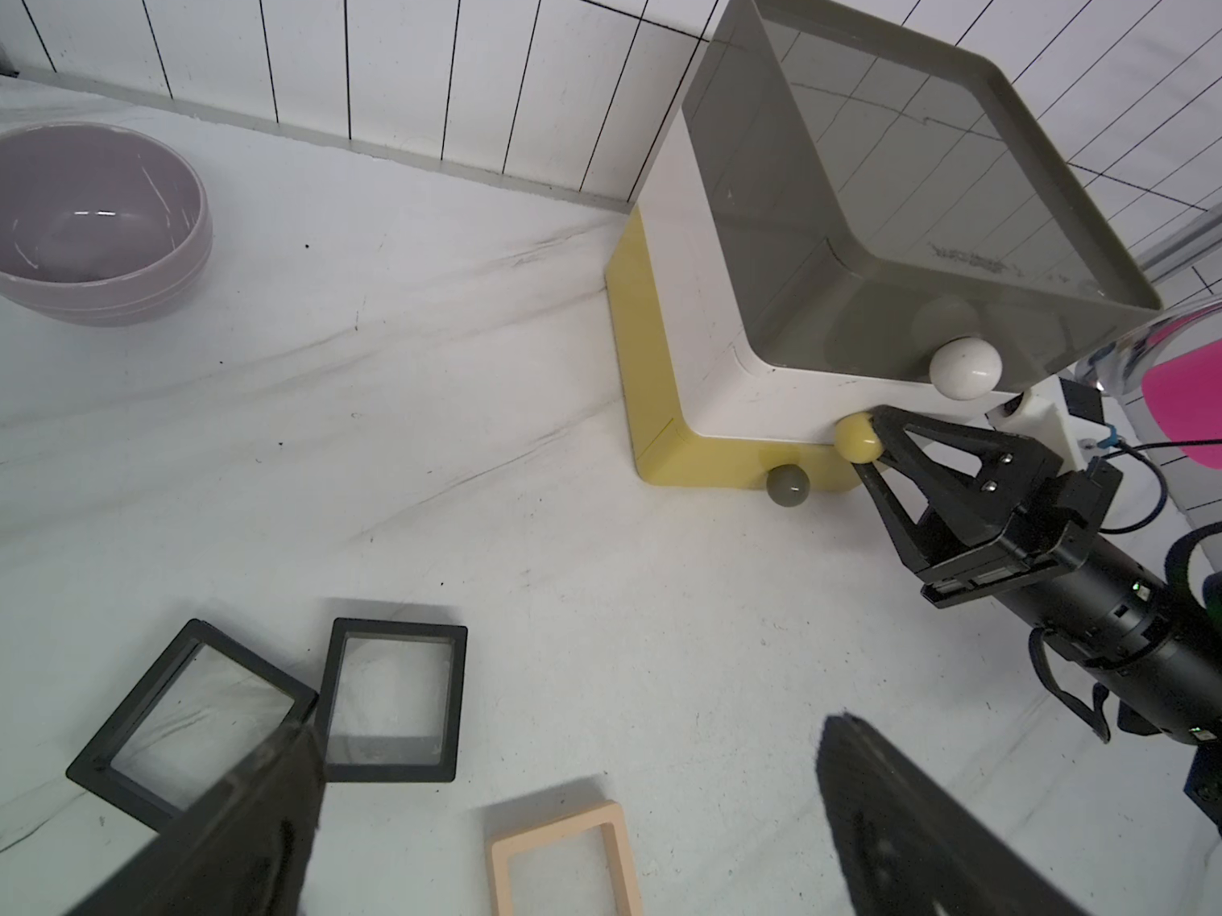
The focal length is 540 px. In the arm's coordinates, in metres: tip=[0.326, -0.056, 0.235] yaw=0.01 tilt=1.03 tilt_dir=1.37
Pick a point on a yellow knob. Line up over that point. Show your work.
Yellow knob: pixel (859, 444)
Spot straight below the gripper: (419, 758)
Gap right in the picture ≈ 0.218 m
Gap up in the picture ≈ 0.146 m
Picture right, in the arm's axes = (cos(yaw), sin(yaw)) = (cos(0.01), sin(0.01)) = (1.000, 0.010)
Picture up, in the arm's axes = (-sin(yaw), cos(yaw)) = (-0.010, 1.000)
Move = gap right × picture right + gap up × picture up = 0.218 × (1.000, 0.010) + 0.146 × (-0.010, 1.000) = (0.217, 0.148) m
Target = tip + move = (0.326, -0.056) + (0.217, 0.148) = (0.543, 0.092) m
Length of the move = √(0.217² + 0.148²) = 0.263 m
Lined up before the move (within 0.02 m)? 0.263 ≥ 0.02, so no
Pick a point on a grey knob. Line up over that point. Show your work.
Grey knob: pixel (783, 481)
Spot straight below the gripper: (419, 758)
Gap right in the picture ≈ 0.223 m
Gap up in the picture ≈ 0.155 m
Picture right, in the arm's axes = (cos(yaw), sin(yaw)) = (cos(0.01), sin(0.01)) = (1.000, 0.010)
Picture up, in the arm's axes = (-sin(yaw), cos(yaw)) = (-0.010, 1.000)
Move = gap right × picture right + gap up × picture up = 0.223 × (1.000, 0.010) + 0.155 × (-0.010, 1.000) = (0.221, 0.157) m
Target = tip + move = (0.326, -0.056) + (0.221, 0.157) = (0.547, 0.101) m
Length of the move = √(0.221² + 0.157²) = 0.271 m
Lined up before the move (within 0.02 m)? 0.271 ≥ 0.02, so no
